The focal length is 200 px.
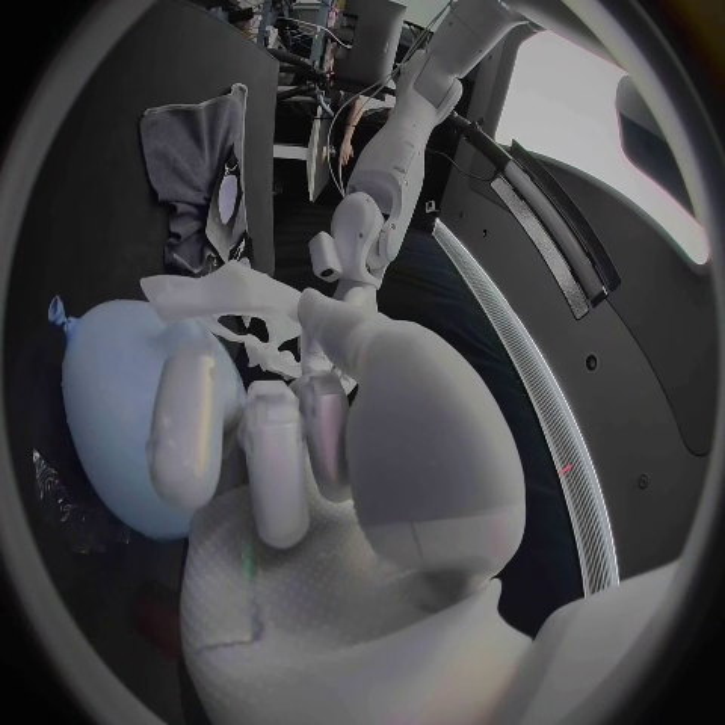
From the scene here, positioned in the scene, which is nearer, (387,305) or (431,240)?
(387,305)

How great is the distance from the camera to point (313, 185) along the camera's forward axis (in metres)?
1.271

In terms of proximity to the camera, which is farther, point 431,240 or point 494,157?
point 431,240

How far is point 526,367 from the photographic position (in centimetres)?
122.2

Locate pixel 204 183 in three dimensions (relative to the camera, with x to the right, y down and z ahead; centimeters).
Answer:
(-23.8, -22.3, 22.0)

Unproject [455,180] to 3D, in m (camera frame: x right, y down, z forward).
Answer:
(1.211, -1.792, 1.983)

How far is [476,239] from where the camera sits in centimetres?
176.1

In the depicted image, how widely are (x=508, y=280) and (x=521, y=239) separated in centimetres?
30.5

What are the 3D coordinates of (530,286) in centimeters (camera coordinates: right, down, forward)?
(132.1, -45.9, 118.6)

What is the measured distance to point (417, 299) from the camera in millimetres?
1447

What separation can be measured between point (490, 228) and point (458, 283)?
54.9cm

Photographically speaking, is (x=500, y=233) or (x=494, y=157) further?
(x=500, y=233)

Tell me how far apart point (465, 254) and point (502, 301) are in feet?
2.273

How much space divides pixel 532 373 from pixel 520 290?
1.764 ft

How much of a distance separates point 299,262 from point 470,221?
182.3 cm

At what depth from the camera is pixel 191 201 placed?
20.4 cm

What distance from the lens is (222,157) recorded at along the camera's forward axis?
0.234 meters

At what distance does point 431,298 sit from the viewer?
1.513m

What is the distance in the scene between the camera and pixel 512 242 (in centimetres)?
131.9

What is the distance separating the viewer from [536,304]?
1.141 metres

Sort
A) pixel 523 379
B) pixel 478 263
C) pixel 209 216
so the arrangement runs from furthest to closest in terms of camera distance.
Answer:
pixel 478 263 → pixel 523 379 → pixel 209 216

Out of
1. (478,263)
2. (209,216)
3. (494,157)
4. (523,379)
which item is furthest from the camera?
(478,263)

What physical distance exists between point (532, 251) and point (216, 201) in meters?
1.870
